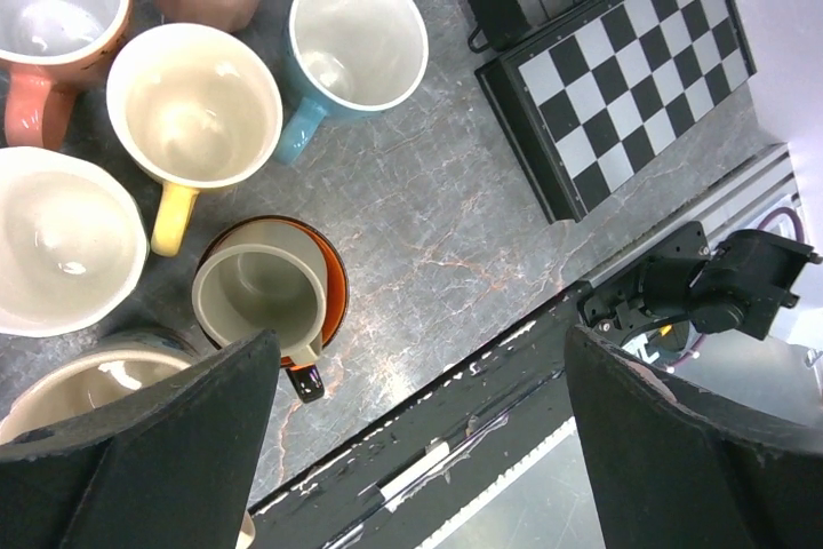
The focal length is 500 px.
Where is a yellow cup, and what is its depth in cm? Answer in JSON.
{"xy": [194, 105], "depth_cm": 32.4}
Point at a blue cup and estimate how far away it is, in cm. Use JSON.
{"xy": [358, 52], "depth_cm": 34.0}
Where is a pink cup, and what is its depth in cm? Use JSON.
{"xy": [37, 34], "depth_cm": 29.2}
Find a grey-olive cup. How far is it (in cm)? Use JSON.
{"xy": [260, 292], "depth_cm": 28.1}
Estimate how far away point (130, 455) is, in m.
0.074
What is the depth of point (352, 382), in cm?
39.8
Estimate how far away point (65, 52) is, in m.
0.297
